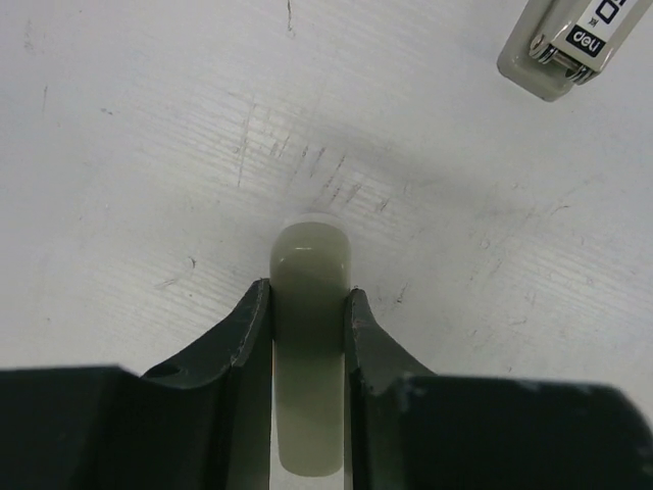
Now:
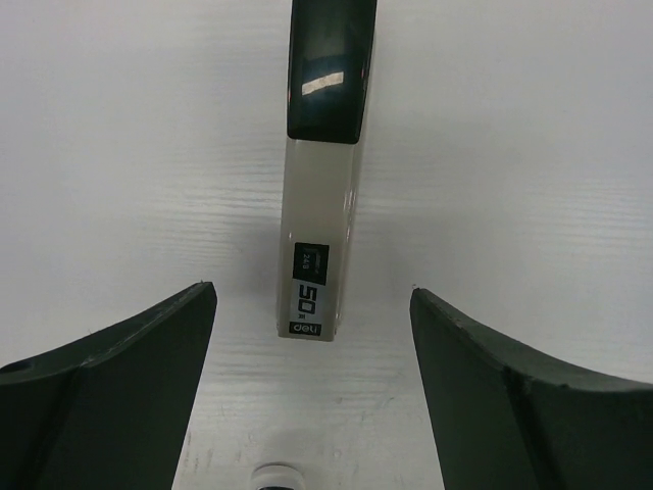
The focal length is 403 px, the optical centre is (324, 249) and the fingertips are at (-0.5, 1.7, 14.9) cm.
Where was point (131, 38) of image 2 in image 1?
out of view
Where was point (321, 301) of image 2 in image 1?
[627, 10]
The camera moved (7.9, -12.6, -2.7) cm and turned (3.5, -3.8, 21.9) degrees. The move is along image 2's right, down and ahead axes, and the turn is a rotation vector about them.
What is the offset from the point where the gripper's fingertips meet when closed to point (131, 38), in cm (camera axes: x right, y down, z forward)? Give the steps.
Match in image 1: out of view, so can't triangulate
Depth by eye ≈ 18.3 cm
Right of the camera ≈ -8.9 cm
Down from the camera ≈ -9.7 cm
From the fingertips = (right, down, depth) − fingertips = (-8.9, -9.7, 18.3) − (-0.5, 1.7, 14.9) = (-8.4, -11.4, 3.4) cm
Between the fingers? no
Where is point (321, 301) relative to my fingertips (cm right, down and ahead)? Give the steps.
Match in image 1: (627, 10)
Lens distortion: small
With the camera's turn undone = (627, 10) rotated by (-3.5, 3.8, -21.9) degrees = (547, -67)
Parallax in y = -67 − 301 = -368 px
Pixels from centre = -67 − 249 = -316 px
Depth = (focal length × move down − pixels from centre × move ahead) ÷ parallax = (403 × (-12.6) − (-316) × (-2.7)) ÷ (-368) = (-5077.8 − 853.2) ÷ (-368) = -5931 ÷ (-368) = 16.1 cm
Right of the camera = (x − centre x) × depth ÷ focal length = (321 − 324) × 16.1 ÷ 403 = -0.1 cm
Down from the camera = (y − centre y) × depth ÷ focal length = (301 − 249) × 16.1 ÷ 403 = 2.1 cm
From the fingertips = (right, down, depth) − fingertips = (-0.1, 2.1, 16.1) − (-0.5, 1.7, 14.9) = (0.4, 0.4, 1.2) cm
Between the fingers? maybe
